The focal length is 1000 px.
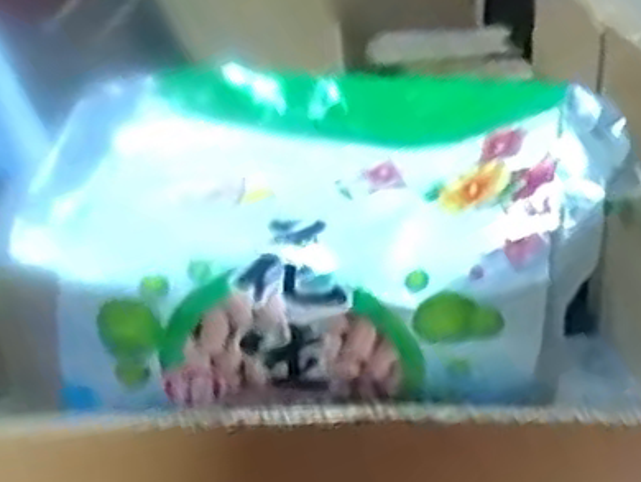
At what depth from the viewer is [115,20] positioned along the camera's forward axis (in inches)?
57.20

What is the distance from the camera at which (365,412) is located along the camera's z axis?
359mm

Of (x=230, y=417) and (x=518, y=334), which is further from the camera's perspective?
(x=518, y=334)

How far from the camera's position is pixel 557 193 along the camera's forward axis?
808 millimetres

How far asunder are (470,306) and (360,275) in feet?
0.30

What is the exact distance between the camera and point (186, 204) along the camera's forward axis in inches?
34.45

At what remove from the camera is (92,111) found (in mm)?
1045

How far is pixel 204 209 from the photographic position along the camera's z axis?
0.88m

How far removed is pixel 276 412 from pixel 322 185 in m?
0.55

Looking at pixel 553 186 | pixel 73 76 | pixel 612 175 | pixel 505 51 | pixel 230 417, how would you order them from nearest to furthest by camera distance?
pixel 230 417, pixel 553 186, pixel 612 175, pixel 73 76, pixel 505 51

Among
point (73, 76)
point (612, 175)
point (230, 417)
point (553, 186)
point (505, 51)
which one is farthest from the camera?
point (505, 51)

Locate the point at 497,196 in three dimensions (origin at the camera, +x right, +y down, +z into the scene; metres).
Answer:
(0.146, -0.037, 0.828)

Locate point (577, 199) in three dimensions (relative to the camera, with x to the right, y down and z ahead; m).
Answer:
(0.205, -0.033, 0.800)

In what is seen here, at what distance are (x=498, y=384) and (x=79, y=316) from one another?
0.36 metres

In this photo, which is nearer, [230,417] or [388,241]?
[230,417]

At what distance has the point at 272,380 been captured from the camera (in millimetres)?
871

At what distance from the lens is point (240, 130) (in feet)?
3.06

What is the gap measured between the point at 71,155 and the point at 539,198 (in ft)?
1.70

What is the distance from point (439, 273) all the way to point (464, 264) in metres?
0.02

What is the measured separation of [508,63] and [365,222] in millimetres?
964

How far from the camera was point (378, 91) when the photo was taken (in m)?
0.99

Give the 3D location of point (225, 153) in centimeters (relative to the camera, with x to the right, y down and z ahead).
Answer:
(-8.4, -7.7, 88.8)

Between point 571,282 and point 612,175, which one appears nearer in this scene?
point 571,282
